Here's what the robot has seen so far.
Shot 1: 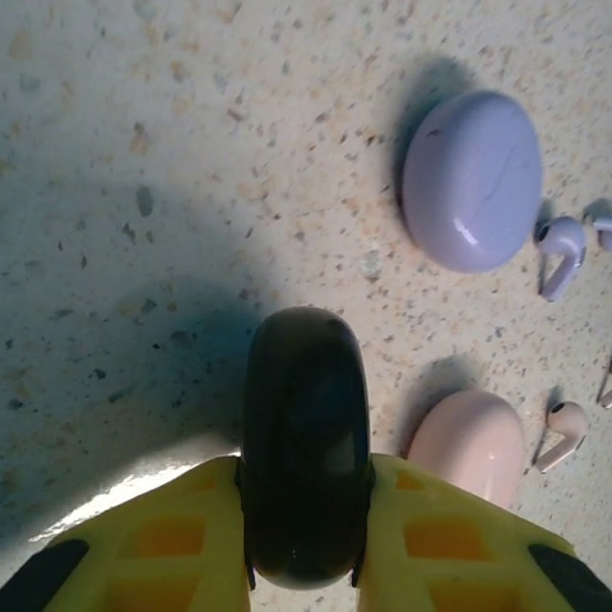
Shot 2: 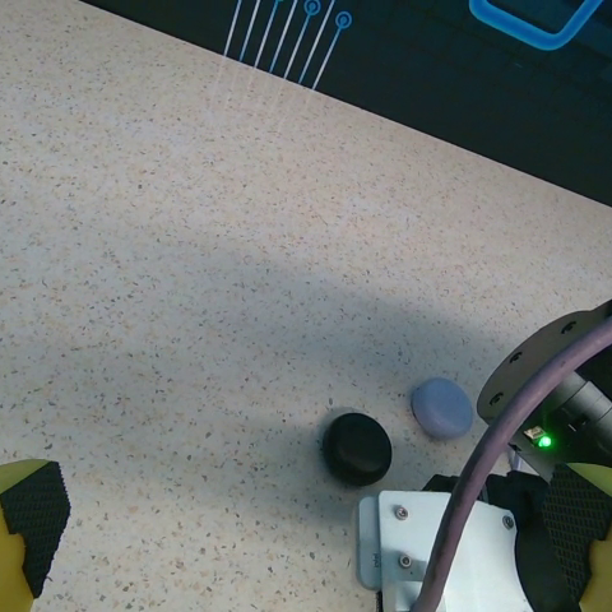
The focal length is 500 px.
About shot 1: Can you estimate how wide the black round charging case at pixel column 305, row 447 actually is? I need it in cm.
1.9cm
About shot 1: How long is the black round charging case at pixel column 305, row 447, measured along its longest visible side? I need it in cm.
4.3cm
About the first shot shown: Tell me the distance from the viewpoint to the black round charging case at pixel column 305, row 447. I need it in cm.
6.9cm
